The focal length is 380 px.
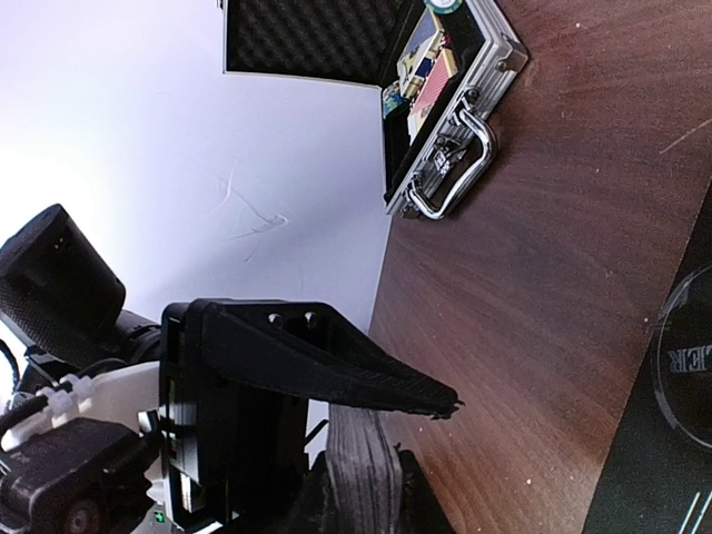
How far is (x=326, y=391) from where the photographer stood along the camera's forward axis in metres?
0.10

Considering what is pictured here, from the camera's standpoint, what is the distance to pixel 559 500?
139 mm

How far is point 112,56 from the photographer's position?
382mm

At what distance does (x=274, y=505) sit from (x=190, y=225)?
43.2cm

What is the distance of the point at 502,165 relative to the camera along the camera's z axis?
23.6 centimetres

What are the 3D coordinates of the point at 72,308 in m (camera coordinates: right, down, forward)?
(-0.129, 0.020, 0.133)

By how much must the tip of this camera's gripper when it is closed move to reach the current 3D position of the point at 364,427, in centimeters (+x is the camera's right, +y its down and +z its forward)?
(-0.1, -1.1, 0.1)

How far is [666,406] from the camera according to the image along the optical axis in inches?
3.71

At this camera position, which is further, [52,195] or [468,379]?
[52,195]

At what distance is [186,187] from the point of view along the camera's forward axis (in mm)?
464

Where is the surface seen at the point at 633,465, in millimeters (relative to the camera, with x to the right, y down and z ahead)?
(105, 78, 105)

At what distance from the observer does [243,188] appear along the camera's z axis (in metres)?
0.48

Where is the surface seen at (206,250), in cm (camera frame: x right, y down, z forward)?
(-21.8, -1.8, 50.0)

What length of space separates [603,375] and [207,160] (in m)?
0.48

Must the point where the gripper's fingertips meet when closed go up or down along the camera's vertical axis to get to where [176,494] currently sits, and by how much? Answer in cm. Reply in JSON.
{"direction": "down", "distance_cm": 3.9}

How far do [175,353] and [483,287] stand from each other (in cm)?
19.2

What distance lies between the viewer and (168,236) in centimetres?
48.2

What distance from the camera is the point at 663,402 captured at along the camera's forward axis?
0.10 meters

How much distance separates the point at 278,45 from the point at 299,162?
0.16 metres

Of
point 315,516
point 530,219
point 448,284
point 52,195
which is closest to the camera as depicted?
point 315,516

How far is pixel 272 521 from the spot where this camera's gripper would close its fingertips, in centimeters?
6.8

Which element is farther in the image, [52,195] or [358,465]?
[52,195]

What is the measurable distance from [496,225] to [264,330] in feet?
0.58

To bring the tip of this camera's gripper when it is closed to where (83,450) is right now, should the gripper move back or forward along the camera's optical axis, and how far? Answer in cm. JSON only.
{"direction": "back", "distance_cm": 2.2}

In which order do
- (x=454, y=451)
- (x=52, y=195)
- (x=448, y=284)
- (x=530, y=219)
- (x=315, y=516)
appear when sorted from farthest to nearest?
(x=52, y=195) → (x=448, y=284) → (x=454, y=451) → (x=530, y=219) → (x=315, y=516)

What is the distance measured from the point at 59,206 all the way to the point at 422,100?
29.9 cm

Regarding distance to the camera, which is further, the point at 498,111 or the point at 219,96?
the point at 219,96
